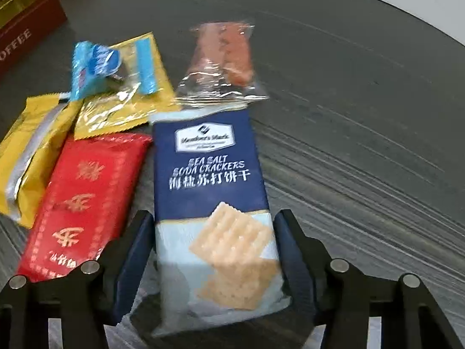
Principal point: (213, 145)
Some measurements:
**What are the camera-frame x, y, z coordinates of the red packet, in centimetres? The axes are x right, y down, z forward.**
(-6.7, 2.5, 12.8)

